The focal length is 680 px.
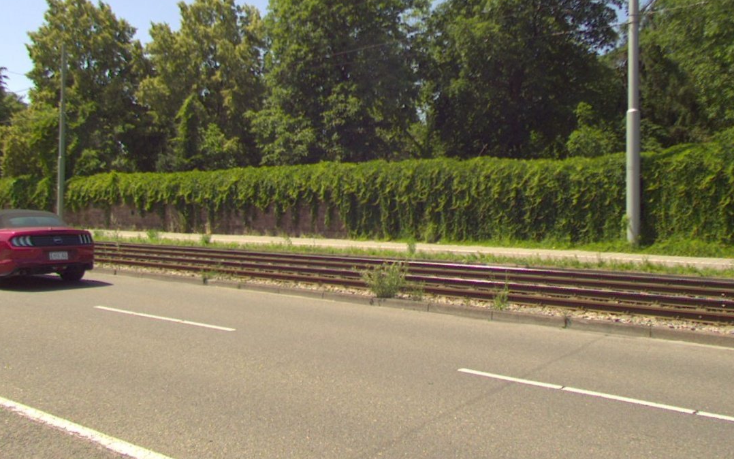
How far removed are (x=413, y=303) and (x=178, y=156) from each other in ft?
90.5

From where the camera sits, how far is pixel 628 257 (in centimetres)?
1854

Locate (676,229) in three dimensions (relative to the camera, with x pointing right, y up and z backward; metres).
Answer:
(8.54, 0.04, -19.44)

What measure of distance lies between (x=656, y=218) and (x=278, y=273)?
36.1 feet

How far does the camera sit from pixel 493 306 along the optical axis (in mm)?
9853

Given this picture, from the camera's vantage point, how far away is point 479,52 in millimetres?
34083

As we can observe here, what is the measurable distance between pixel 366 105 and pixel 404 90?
1.76 meters

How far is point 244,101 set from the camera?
133 ft

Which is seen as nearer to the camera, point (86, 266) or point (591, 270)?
point (86, 266)

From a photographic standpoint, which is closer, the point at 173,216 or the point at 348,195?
the point at 348,195

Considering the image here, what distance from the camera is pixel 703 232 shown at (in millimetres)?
19031

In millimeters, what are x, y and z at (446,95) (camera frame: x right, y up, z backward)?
(3353, 5581, -28979)

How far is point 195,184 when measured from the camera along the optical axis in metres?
31.8

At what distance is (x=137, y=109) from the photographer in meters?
44.2

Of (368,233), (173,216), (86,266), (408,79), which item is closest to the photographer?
(86,266)

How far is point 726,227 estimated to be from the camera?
18717 mm

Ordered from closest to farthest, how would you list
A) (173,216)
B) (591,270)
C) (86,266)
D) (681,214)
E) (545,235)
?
(86,266), (591,270), (681,214), (545,235), (173,216)

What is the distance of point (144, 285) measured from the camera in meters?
12.8

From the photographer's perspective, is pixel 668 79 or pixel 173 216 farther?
pixel 668 79

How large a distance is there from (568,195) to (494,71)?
11.3m

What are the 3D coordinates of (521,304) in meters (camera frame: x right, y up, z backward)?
(2.39, -1.12, -10.85)

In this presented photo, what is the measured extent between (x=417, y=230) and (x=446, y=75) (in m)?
8.18

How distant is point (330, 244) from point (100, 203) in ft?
58.5
